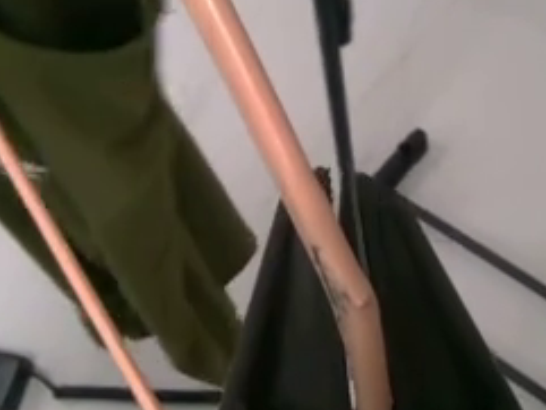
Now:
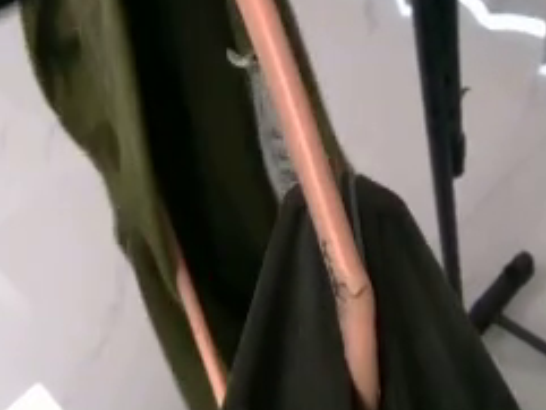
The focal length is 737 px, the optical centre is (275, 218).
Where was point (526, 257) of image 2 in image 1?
[420, 134]
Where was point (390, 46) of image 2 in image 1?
out of view
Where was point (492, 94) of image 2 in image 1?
out of view
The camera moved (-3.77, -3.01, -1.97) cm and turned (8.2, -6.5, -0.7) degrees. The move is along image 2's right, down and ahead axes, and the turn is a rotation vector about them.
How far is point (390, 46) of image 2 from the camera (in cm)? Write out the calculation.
Same point in image 1: out of view, so can't triangulate
Depth by eye ≈ 168.6 cm
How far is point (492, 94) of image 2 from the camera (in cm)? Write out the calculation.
Same point in image 1: out of view, so can't triangulate
Depth by eye ≈ 152.6 cm
